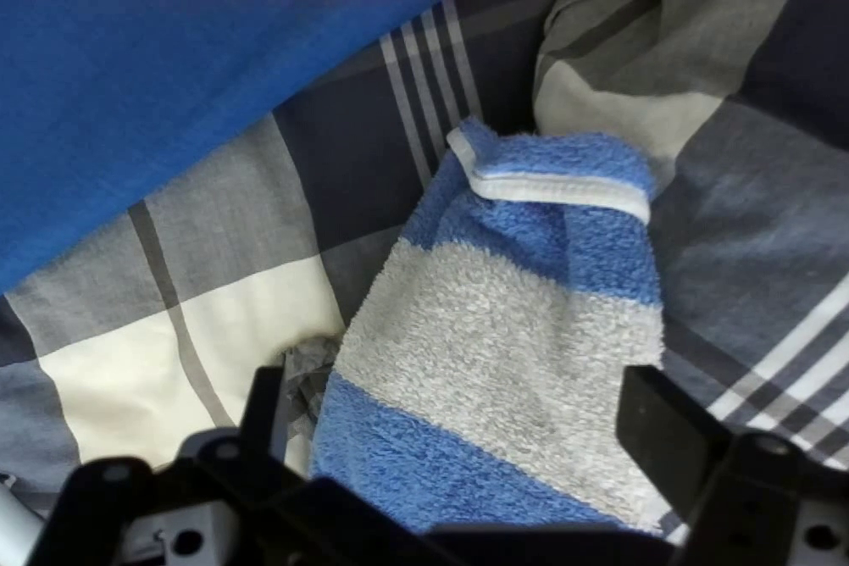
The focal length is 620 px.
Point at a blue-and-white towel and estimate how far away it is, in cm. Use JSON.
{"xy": [507, 319], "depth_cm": 22.1}
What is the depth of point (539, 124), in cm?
24.2
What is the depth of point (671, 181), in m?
0.193
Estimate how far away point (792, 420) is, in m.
0.185
